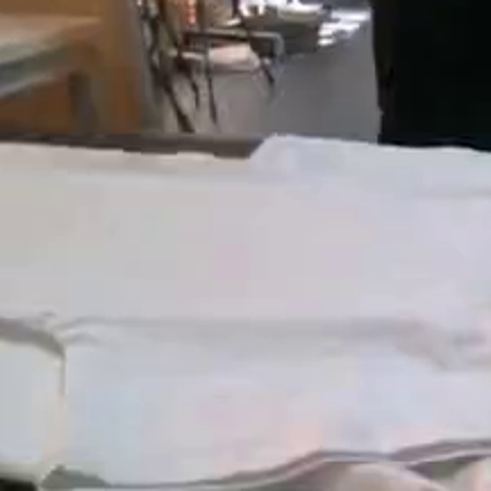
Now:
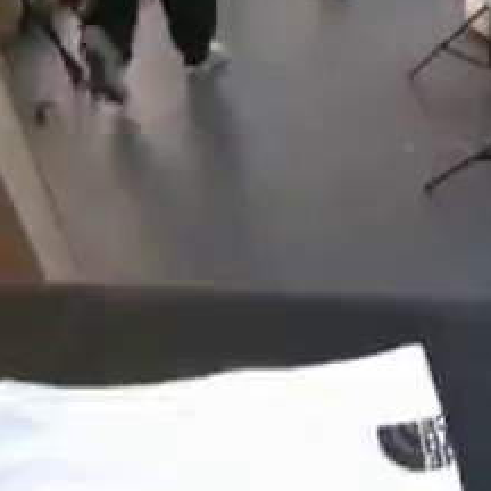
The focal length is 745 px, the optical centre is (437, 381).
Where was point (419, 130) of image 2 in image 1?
hidden
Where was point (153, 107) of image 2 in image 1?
hidden
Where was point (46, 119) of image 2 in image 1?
hidden
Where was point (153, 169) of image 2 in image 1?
hidden
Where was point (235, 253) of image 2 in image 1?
hidden
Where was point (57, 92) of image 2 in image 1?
hidden
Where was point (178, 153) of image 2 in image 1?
hidden
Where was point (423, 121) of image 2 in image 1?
hidden
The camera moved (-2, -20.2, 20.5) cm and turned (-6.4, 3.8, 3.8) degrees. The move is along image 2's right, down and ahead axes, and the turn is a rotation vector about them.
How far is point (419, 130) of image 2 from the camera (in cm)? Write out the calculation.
In image 1: hidden, so can't triangulate
Depth by eye ≈ 263.6 cm
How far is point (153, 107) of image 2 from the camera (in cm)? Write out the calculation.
In image 1: hidden, so can't triangulate
Depth by eye ≈ 284.8 cm
